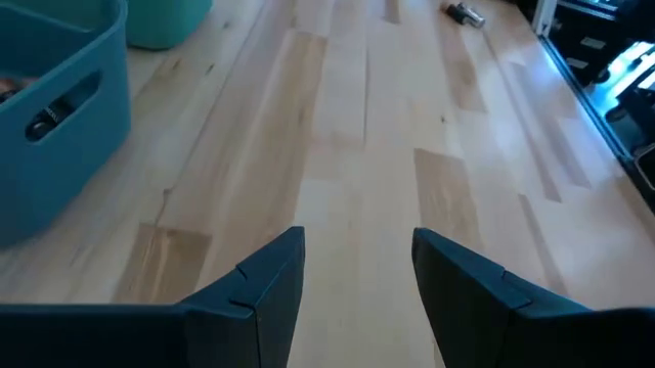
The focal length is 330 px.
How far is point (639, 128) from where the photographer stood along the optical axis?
6.583 feet

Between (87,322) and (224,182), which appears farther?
(224,182)

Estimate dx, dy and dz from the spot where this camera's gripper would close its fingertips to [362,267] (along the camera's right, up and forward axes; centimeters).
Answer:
(0.9, -2.9, 8.9)

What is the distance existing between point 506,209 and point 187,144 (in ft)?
0.79

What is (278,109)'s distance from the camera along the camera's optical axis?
268 millimetres

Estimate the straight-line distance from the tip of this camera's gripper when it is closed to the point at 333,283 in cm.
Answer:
8.7

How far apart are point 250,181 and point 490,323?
0.584ft

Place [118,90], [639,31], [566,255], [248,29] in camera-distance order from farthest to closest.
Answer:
[639,31] → [248,29] → [566,255] → [118,90]

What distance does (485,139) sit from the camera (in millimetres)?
310

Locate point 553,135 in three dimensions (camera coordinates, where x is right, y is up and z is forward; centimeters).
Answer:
(23.3, 5.4, 34.3)

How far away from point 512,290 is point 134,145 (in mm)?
227

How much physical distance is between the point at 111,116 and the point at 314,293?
5.89 inches

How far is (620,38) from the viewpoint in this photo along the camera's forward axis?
612 millimetres

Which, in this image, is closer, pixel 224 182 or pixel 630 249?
pixel 224 182

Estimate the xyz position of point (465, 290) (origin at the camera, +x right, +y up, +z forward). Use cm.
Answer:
(3.0, -2.3, 7.3)

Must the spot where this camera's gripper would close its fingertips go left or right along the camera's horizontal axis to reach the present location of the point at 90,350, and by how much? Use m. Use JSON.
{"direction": "left", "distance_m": 0.037}

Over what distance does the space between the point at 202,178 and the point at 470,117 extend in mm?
257

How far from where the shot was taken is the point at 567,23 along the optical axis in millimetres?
603

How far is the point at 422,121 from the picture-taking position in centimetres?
30.4

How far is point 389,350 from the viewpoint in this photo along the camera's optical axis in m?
0.17

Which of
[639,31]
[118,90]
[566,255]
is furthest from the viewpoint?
[639,31]

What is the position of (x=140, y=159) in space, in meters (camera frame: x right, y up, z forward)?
(-0.120, 0.017, 0.209)

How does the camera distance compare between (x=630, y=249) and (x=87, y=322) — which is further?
(x=630, y=249)

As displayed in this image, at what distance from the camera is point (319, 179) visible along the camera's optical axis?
0.23 meters

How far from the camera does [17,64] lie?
0.22 metres

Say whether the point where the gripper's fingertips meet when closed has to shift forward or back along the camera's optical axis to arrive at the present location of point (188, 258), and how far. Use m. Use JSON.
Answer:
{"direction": "forward", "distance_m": 0.068}

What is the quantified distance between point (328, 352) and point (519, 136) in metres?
0.28
